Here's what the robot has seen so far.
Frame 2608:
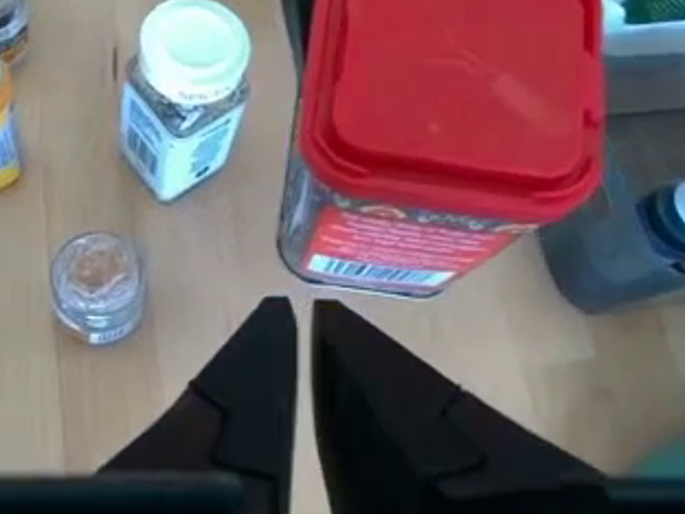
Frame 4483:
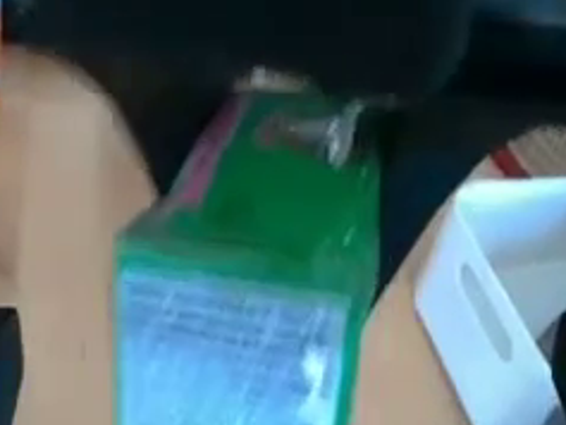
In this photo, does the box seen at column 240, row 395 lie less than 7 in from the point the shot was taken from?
yes
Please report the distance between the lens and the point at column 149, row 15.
Seen from the camera, the point at column 149, row 15 lies at a depth of 3 in.
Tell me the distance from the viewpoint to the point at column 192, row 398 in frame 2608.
Along the camera's viewing axis, the point at column 192, row 398 in frame 2608 is 3 in out.
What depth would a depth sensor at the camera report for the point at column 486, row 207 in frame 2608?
Relative to the camera, the point at column 486, row 207 in frame 2608 sits at a depth of 4 in.
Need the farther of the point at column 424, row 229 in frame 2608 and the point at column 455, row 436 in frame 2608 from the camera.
Of the point at column 424, row 229 in frame 2608 and the point at column 455, row 436 in frame 2608, the camera is farther from the point at column 424, row 229 in frame 2608.
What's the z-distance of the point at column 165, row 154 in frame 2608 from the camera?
As far as I can tell, the point at column 165, row 154 in frame 2608 is 12 in from the camera.
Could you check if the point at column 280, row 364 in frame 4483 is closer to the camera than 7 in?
yes
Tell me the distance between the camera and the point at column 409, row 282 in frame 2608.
The camera depth at the point at column 409, row 282 in frame 2608 is 7 in.
